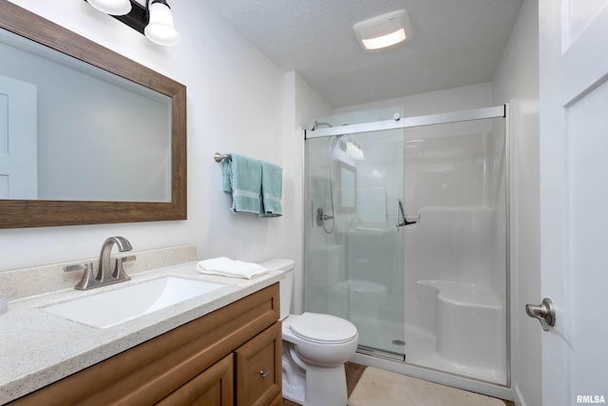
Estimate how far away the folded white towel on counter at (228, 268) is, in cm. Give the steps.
Endpoints: (197, 263), (268, 272)
Real size ≈ 31.0 cm
Size in the image = sqrt((268 - 197)^2 + (272 - 263)^2) = 72 px
Focal length ≈ 270 px
Depth = focal length * real size / size in the image = 270 * 31.0 / 72 = 116.2 cm
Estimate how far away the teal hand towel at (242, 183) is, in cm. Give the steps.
Endpoints: (242, 155), (241, 212)
Real size ≈ 34.7 cm
Size in the image = sqrt((242 - 241)^2 + (212 - 155)^2) = 57 px
Depth = focal length * real size / size in the image = 270 * 34.7 / 57 = 164.4 cm
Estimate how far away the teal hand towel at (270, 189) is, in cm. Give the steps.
Endpoints: (271, 163), (272, 217)
Real size ≈ 37.0 cm
Size in the image = sqrt((272 - 271)^2 + (217 - 163)^2) = 54 px
Depth = focal length * real size / size in the image = 270 * 37.0 / 54 = 185.0 cm
